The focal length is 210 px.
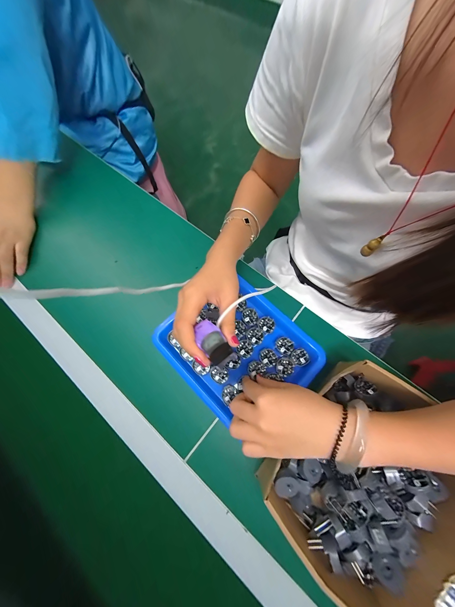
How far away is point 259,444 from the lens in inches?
8.71

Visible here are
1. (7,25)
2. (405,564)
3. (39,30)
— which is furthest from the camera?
(39,30)

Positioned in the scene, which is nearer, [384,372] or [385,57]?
[385,57]

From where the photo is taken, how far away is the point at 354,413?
201mm

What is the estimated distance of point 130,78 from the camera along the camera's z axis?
0.627 metres

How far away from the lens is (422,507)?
0.764ft

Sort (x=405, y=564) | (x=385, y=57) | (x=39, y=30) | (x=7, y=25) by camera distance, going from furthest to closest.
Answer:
(x=39, y=30)
(x=7, y=25)
(x=405, y=564)
(x=385, y=57)

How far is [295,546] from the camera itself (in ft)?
0.679

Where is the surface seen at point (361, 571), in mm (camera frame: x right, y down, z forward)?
(148, 296, 233)

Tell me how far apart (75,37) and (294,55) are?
64.5cm

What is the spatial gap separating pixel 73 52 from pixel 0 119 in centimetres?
29.9

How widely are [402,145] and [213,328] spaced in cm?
20.4

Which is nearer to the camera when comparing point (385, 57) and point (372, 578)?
point (385, 57)

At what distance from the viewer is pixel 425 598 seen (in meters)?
0.203

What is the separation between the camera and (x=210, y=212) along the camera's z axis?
4.130ft

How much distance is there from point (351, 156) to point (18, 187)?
1.785ft

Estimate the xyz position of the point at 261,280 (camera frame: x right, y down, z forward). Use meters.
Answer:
(0.061, -0.042, 0.378)

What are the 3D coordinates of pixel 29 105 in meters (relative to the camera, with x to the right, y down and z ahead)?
(-0.355, -0.355, 0.376)

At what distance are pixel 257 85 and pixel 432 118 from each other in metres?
0.172

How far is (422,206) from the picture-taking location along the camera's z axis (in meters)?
0.160

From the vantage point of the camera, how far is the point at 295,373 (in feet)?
1.027

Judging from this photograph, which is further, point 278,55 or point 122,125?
point 122,125

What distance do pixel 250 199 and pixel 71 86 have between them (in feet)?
2.011
